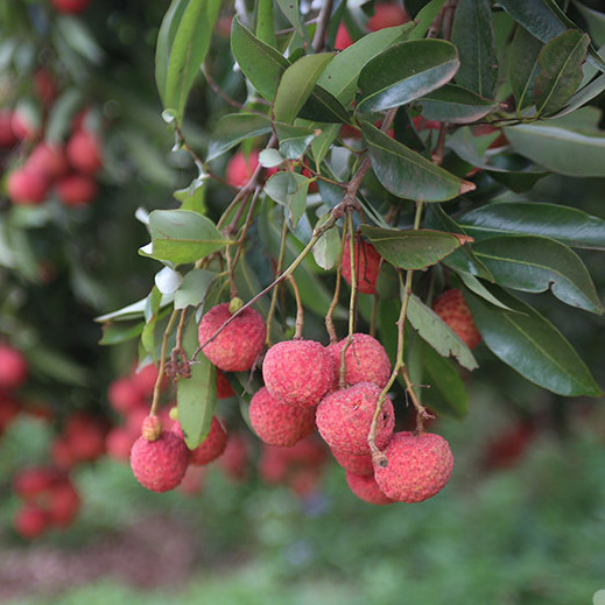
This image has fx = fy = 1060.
Estimate depth: the green leaf at (546,225). In millimetres, please. Number only.

499

How far does the green leaf at (546,225) sit from the red lychee fruit at (414,466)? In millimetres, please. Number only.

143

How far does the red lychee fruit at (414,466) lie from the point of view of this shot? In millimetres, please. Number only.

435

Is the point at (476,22) more distant from the camera than 300 mm? Return a boolean.

True

Tell me the distance from the camera to the point at (539,268). In millimetres, please. Number only.

480

